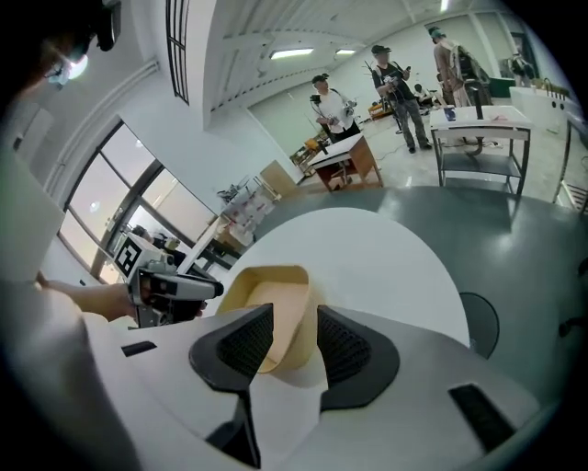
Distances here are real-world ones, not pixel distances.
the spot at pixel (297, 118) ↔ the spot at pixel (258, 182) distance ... 2.62 meters
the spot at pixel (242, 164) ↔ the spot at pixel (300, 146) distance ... 1.95 meters
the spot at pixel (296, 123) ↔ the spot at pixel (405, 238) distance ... 4.91 meters
